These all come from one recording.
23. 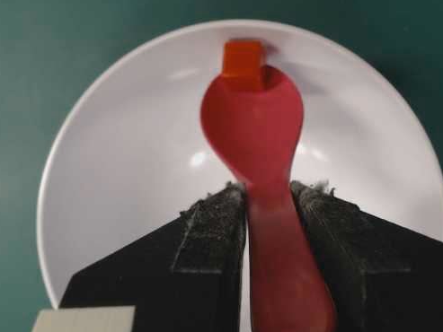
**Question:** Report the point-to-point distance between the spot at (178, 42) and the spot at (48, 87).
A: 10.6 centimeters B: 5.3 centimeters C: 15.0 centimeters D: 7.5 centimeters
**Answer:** A

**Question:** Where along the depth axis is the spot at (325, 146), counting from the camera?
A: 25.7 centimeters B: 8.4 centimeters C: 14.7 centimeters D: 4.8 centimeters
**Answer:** A

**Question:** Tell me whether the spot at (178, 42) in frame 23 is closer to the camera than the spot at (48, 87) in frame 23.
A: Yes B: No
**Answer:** A

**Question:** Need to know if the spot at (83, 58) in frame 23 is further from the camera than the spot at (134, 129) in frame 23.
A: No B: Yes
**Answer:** B

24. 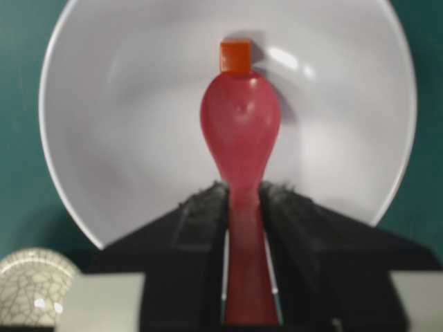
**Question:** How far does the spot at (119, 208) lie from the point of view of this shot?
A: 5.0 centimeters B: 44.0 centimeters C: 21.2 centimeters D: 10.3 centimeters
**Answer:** C

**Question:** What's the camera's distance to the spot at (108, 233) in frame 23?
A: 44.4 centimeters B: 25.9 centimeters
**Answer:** B

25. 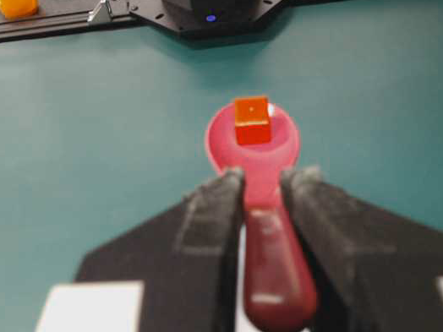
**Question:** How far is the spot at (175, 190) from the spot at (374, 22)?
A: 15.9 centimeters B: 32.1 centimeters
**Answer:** B

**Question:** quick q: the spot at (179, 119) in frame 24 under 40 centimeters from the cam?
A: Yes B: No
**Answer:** A

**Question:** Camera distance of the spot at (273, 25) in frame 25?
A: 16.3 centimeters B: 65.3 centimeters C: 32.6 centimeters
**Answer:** B

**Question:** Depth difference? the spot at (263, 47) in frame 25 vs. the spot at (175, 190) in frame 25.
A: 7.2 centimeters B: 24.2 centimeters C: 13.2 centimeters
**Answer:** C

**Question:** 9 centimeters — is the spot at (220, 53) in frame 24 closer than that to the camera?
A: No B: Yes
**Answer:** A

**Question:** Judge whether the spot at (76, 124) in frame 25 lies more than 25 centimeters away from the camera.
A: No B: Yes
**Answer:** B

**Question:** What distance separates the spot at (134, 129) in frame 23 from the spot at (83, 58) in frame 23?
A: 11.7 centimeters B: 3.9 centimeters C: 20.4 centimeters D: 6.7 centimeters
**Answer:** D

